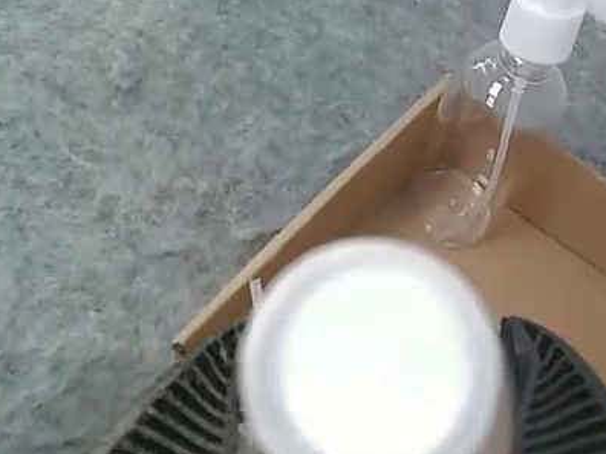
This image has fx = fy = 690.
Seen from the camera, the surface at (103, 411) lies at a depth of 26 centimeters.
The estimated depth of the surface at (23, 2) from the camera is 35 centimeters.
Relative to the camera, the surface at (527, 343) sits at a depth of 11 centimeters.
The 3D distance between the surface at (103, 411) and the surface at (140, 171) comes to 10 centimeters.
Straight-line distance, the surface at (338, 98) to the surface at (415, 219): 7 centimeters.
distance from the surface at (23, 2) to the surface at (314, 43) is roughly 14 centimeters
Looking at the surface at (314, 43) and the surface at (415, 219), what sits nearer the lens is the surface at (415, 219).
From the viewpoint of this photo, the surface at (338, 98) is 33 centimeters away.
